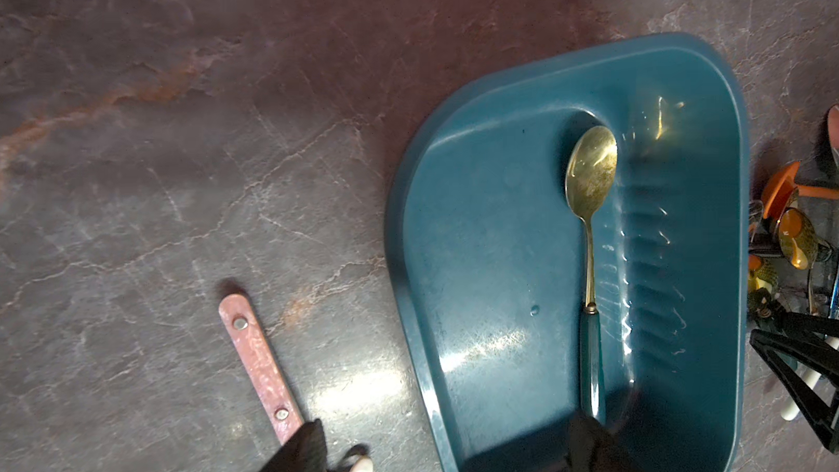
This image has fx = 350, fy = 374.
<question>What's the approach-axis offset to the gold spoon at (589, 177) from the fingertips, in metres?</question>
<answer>The gold spoon at (589, 177) is 0.127 metres ahead.</answer>
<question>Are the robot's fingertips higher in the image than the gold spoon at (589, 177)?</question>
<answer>No.</answer>
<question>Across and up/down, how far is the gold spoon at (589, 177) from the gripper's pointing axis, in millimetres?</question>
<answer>Go 79 millimetres to the right and 28 millimetres up.</answer>
